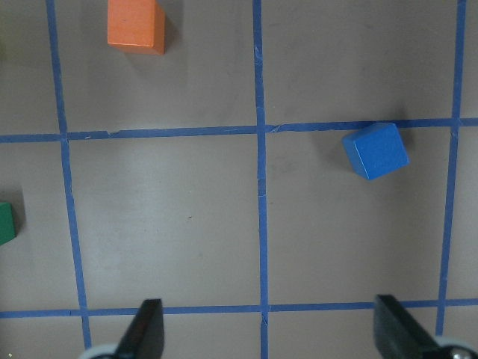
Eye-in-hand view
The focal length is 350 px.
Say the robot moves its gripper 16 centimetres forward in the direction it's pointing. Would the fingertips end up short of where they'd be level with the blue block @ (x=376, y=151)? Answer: yes
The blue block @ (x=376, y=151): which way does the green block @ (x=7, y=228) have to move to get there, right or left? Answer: right
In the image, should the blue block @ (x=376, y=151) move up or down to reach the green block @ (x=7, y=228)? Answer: down
